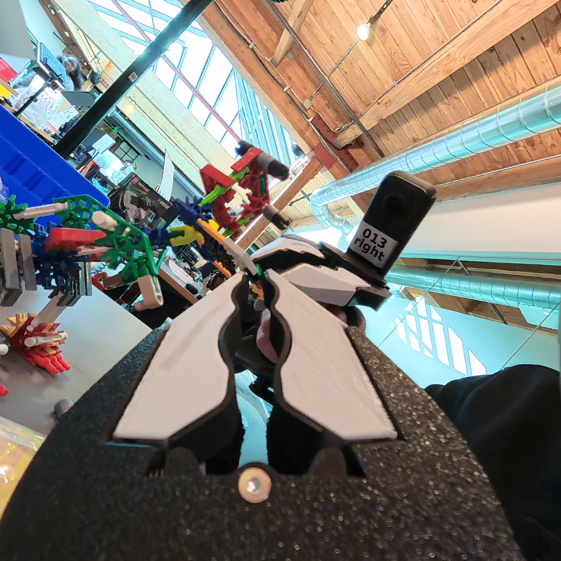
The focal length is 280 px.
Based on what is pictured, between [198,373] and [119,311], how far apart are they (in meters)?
0.337

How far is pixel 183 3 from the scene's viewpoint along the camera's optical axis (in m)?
3.616

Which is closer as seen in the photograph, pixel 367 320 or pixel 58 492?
pixel 58 492

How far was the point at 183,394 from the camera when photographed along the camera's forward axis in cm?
6.9

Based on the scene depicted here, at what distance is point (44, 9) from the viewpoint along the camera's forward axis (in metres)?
4.641

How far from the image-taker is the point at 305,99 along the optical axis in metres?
3.988

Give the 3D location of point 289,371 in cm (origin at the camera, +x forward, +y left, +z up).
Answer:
(7.7, -0.2, -2.6)

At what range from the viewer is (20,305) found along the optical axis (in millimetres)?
210

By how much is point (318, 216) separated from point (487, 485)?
4.848 metres

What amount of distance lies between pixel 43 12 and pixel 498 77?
6442 millimetres

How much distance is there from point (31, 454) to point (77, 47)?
7278 mm

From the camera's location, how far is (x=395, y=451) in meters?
0.059

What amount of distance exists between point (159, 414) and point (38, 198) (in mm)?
357

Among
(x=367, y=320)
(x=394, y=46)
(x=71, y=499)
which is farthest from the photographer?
(x=367, y=320)

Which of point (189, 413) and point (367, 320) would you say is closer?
point (189, 413)

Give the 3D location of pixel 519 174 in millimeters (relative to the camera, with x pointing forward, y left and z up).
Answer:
(2871, -2177, 947)

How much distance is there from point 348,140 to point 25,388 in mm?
4273

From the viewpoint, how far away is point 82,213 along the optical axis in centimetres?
14.9

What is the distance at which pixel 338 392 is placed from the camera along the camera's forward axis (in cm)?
7.2

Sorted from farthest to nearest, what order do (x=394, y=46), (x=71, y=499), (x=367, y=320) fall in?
1. (x=367, y=320)
2. (x=394, y=46)
3. (x=71, y=499)

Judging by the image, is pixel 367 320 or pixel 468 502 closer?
pixel 468 502

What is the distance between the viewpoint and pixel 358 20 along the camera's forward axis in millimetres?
2971

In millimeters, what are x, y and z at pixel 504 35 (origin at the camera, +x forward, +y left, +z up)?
(2079, -1426, 1554)
